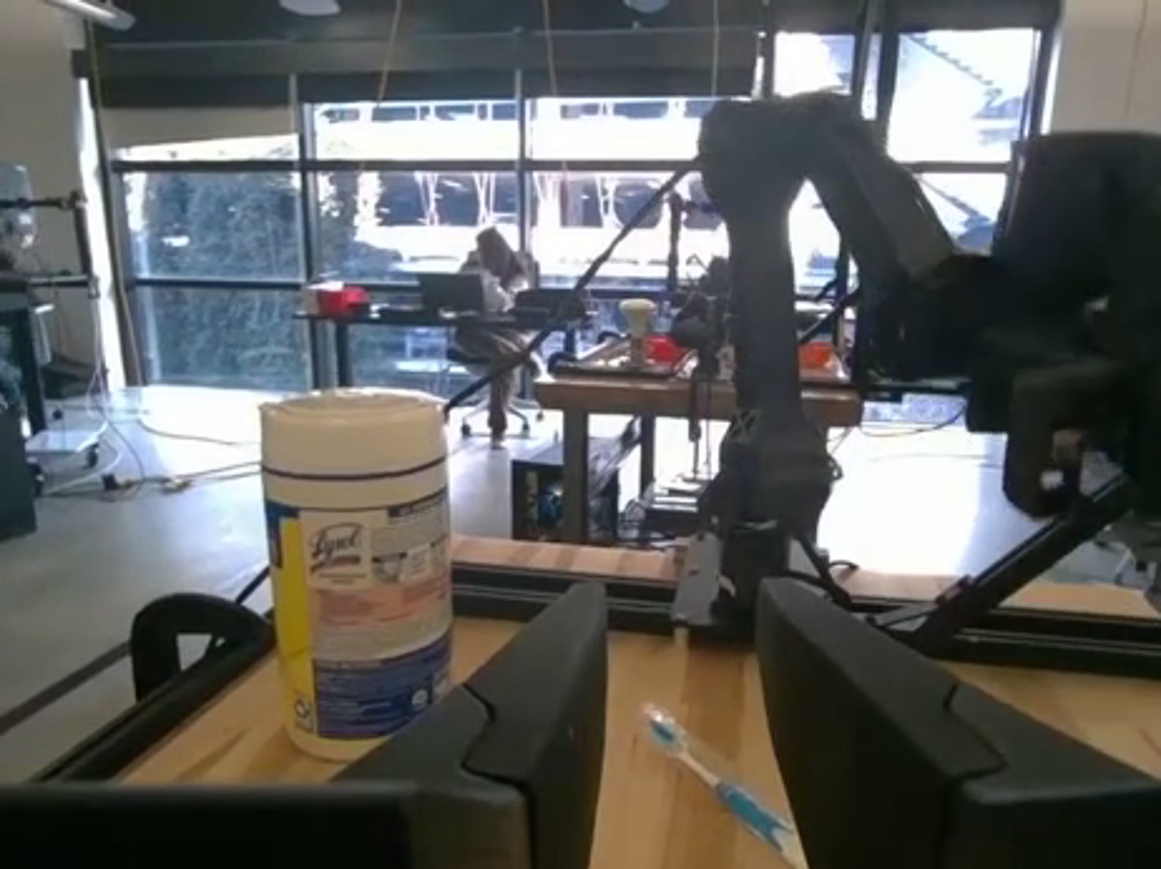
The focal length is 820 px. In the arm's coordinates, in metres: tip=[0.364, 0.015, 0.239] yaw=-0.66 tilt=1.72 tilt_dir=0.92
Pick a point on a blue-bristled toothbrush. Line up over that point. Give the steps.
Blue-bristled toothbrush: pixel (770, 827)
Spot straight below the gripper: below the image
Gap right in the image ~ 0.080 m
Gap up in the image ~ 0.281 m
Image right, in the arm's axes = (cos(yaw), sin(yaw)) = (cos(-0.66), sin(-0.66)) = (0.790, -0.613)
Image up, in the arm's axes = (-sin(yaw), cos(yaw)) = (0.613, 0.790)
Move = gap right * image right + gap up * image up = 0.080 * (0.790, -0.613) + 0.281 * (0.613, 0.790) = (0.235, 0.173) m
New position = tip + move = (0.364, 0.015) + (0.235, 0.173) = (0.599, 0.188) m
Distance to move = sqrt(0.235**2 + 0.173**2) = 0.292 m
Already lined up (within 0.02 m)? 0.292 >= 0.02, so no
